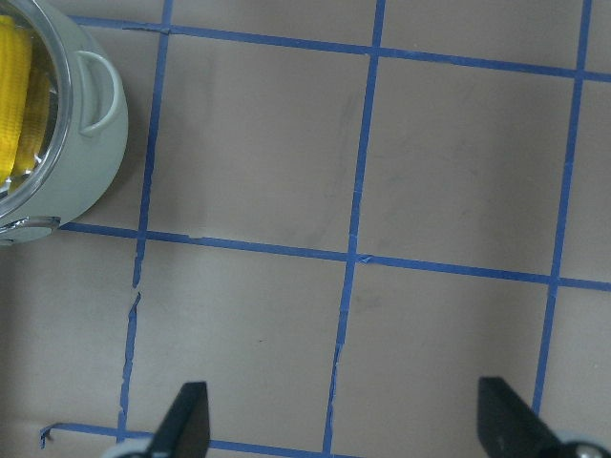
Q: Tell me the distance from the viewpoint to pixel (x=242, y=15). Use a full sentence.
A: The scene depth at pixel (x=242, y=15) is 19.8 inches.
Q: Work out which of pixel (x=475, y=243) and pixel (x=28, y=54) is closer to the camera. Use a full sentence.
A: Weighing pixel (x=475, y=243) against pixel (x=28, y=54) for camera distance, the nearer is pixel (x=28, y=54).
Q: I want to know how far pixel (x=379, y=179) is from pixel (x=242, y=15). Use a full sentence.
A: The Euclidean distance from pixel (x=379, y=179) to pixel (x=242, y=15) measures 9.6 inches.
Q: distance pixel (x=444, y=156) and pixel (x=28, y=54)
Use a full sentence.
A: Pixel (x=444, y=156) and pixel (x=28, y=54) are 17.6 inches apart.
Q: What's the range from the camera to pixel (x=590, y=30)? Use a full sentence.
A: Seen from the camera, pixel (x=590, y=30) lies at a depth of 19.6 inches.
Q: Quick one: depth of pixel (x=444, y=156)? Use a full sentence.
A: Pixel (x=444, y=156) is at a depth of 20.0 inches.
